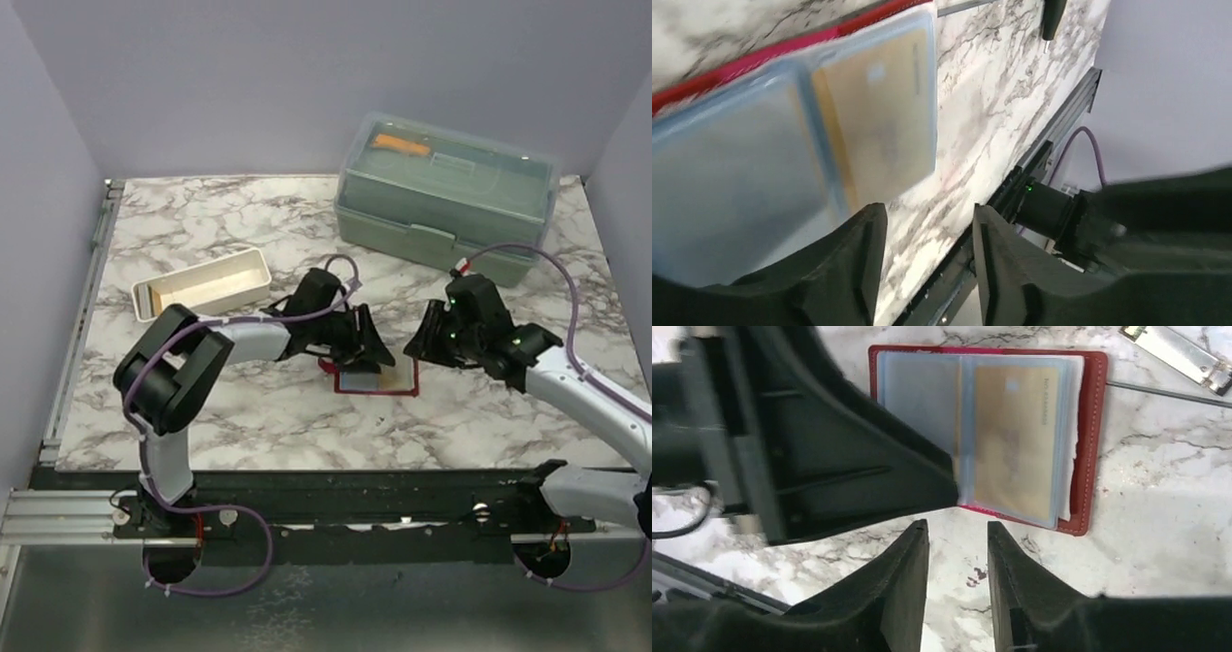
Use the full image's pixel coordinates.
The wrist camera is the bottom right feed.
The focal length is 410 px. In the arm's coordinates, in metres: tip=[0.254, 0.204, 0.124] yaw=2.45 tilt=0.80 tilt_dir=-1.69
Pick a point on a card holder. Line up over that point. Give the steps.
Card holder: at (1089, 447)
Going straight down, the gripper lands at: (1045, 478)
Offset right in the image ≈ 0.023 m
Offset up in the image ≈ 0.018 m
Image right, in the arm's axes = (cos(yaw), sin(yaw)) = (cos(2.45), sin(2.45)) = (-0.770, 0.638)
Image up, in the arm's axes = (-sin(yaw), cos(yaw)) = (-0.638, -0.770)
Move = offset right · image right + offset up · image up = 0.023 · (-0.770, 0.638) + 0.018 · (-0.638, -0.770) = (-0.029, 0.001) m
Goal = tip + move = (0.254, 0.204) + (-0.029, 0.001) = (0.225, 0.205) m
Length of the move = √((-0.029)² + 0.001²) = 0.029 m
Lined up before moving (within 0.02 m)? 0.029 ≥ 0.02, so no
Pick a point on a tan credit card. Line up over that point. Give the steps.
Tan credit card: at (1015, 438)
Going straight down, the gripper lands at: (1045, 478)
Offset right in the image ≈ -0.019 m
Offset up in the image ≈ 0.021 m
Image right, in the arm's axes = (cos(yaw), sin(yaw)) = (cos(2.45), sin(2.45)) = (-0.770, 0.638)
Image up, in the arm's axes = (-sin(yaw), cos(yaw)) = (-0.638, -0.770)
Move = offset right · image right + offset up · image up = -0.019 · (-0.770, 0.638) + 0.021 · (-0.638, -0.770) = (0.001, -0.028) m
Goal = tip + move = (0.254, 0.204) + (0.001, -0.028) = (0.255, 0.176) m
Length of the move = √(0.001² + (-0.028)²) = 0.028 m
Lined up before moving (within 0.02 m)? 0.028 ≥ 0.02, so no
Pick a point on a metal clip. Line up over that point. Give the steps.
Metal clip: at (1178, 353)
Going straight down, the gripper lands at: (1045, 478)
Offset right in the image ≈ 0.063 m
Offset up in the image ≈ 0.065 m
Image right, in the arm's axes = (cos(yaw), sin(yaw)) = (cos(2.45), sin(2.45)) = (-0.770, 0.638)
Image up, in the arm's axes = (-sin(yaw), cos(yaw)) = (-0.638, -0.770)
Move = offset right · image right + offset up · image up = 0.063 · (-0.770, 0.638) + 0.065 · (-0.638, -0.770) = (-0.090, -0.010) m
Goal = tip + move = (0.254, 0.204) + (-0.090, -0.010) = (0.164, 0.194) m
Length of the move = √((-0.090)² + (-0.010)²) = 0.091 m
Lined up before moving (within 0.02 m)? 0.091 ≥ 0.02, so no
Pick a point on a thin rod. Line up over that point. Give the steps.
Thin rod: at (1208, 401)
Going straight down, the gripper lands at: (1045, 478)
Offset right in the image ≈ 0.076 m
Offset up in the image ≈ 0.043 m
Image right, in the arm's axes = (cos(yaw), sin(yaw)) = (cos(2.45), sin(2.45)) = (-0.770, 0.638)
Image up, in the arm's axes = (-sin(yaw), cos(yaw)) = (-0.638, -0.770)
Move = offset right · image right + offset up · image up = 0.076 · (-0.770, 0.638) + 0.043 · (-0.638, -0.770) = (-0.086, 0.015) m
Goal = tip + move = (0.254, 0.204) + (-0.086, 0.015) = (0.168, 0.219) m
Length of the move = √((-0.086)² + 0.015²) = 0.087 m
Lined up before moving (within 0.02 m)? 0.087 ≥ 0.02, so no
